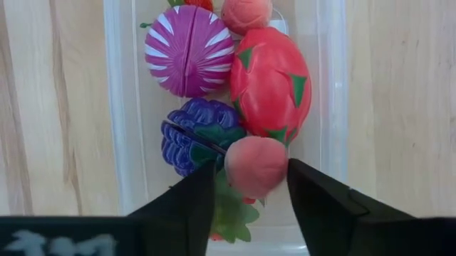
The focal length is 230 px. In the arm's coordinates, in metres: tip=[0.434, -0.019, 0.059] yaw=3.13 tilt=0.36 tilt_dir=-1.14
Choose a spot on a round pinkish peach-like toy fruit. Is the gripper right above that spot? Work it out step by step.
Round pinkish peach-like toy fruit: at (255, 165)
Spot straight below the gripper: (251, 168)
Gap right in the image ≈ 0.002 m
Gap up in the image ≈ 0.004 m
Image right, in the arm's axes = (cos(yaw), sin(yaw)) = (cos(3.13), sin(3.13)) = (-1.000, 0.012)
Image up, in the arm's axes = (-sin(yaw), cos(yaw)) = (-0.012, -1.000)
Move = gap right · image right + gap up · image up = 0.002 · (-1.000, 0.012) + 0.004 · (-0.012, -1.000) = (-0.002, -0.004) m
Target = tip + move = (0.434, -0.019) + (-0.002, -0.004) = (0.432, -0.023) m
Distance to move = √((-0.002)² + (-0.004)²) = 0.004 m
Lined up (within 0.02 m)? 0.004 < 0.02, so yes
